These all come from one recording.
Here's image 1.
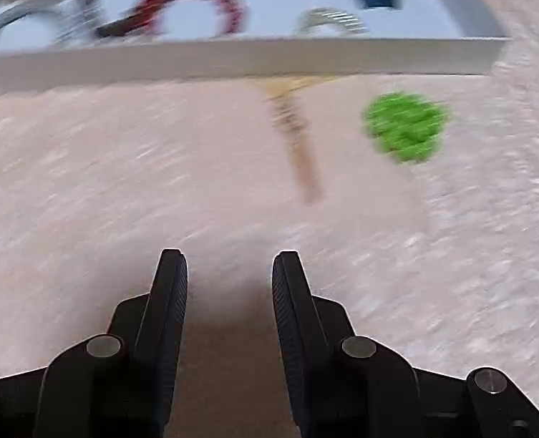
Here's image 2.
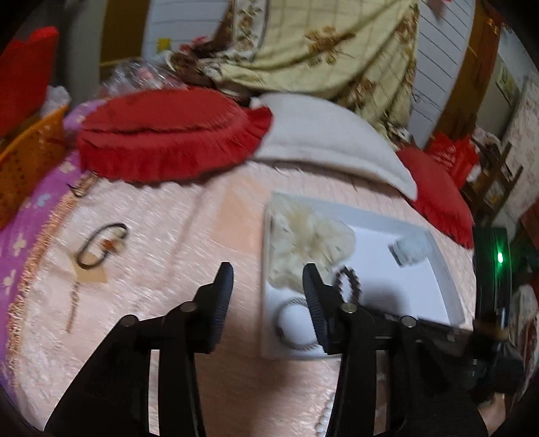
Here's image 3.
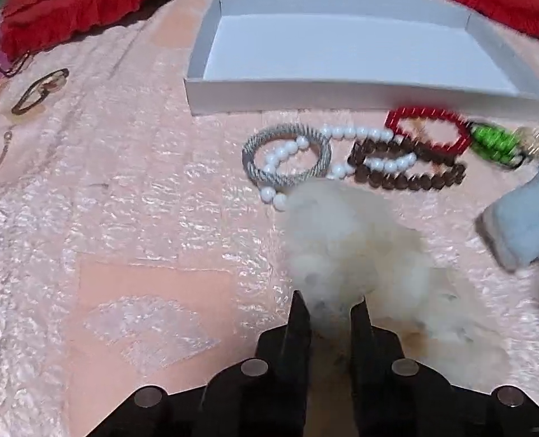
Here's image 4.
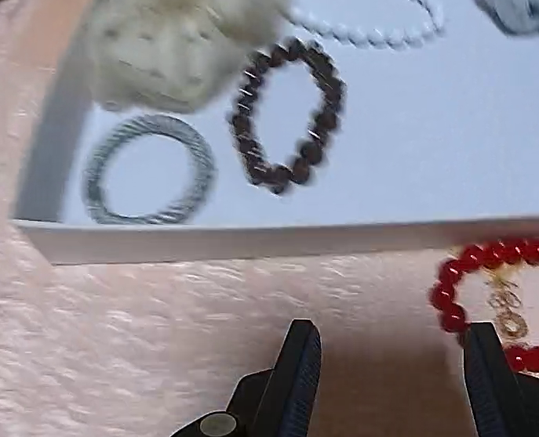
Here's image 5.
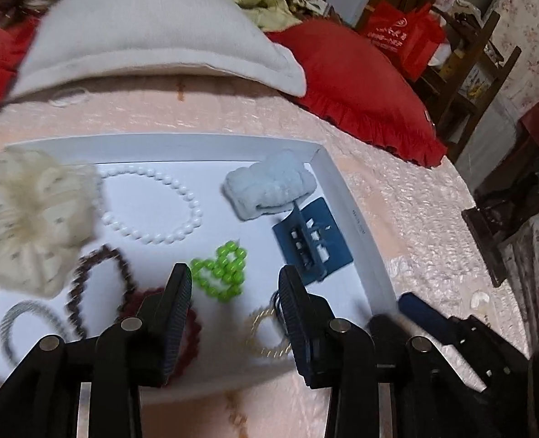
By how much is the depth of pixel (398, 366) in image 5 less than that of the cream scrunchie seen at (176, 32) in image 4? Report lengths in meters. 0.135 meters
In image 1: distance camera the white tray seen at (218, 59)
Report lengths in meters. Roughly 0.202 meters
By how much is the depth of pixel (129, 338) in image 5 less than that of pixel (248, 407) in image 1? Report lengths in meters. 0.084 meters
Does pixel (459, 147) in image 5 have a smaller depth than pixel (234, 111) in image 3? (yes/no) No
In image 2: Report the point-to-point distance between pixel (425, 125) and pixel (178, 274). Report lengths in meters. Roughly 1.466 meters
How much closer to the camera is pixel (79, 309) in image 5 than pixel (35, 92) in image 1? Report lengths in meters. 0.037 meters
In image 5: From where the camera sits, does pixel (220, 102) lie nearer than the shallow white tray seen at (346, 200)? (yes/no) No
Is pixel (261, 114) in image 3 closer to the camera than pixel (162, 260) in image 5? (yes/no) No
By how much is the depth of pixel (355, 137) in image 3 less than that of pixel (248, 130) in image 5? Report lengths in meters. 0.088 meters
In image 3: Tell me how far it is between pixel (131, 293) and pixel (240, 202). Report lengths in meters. Roughly 0.085 meters
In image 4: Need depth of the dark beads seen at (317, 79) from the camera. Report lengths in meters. Roughly 0.214 meters
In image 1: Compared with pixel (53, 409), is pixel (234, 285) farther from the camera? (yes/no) Yes
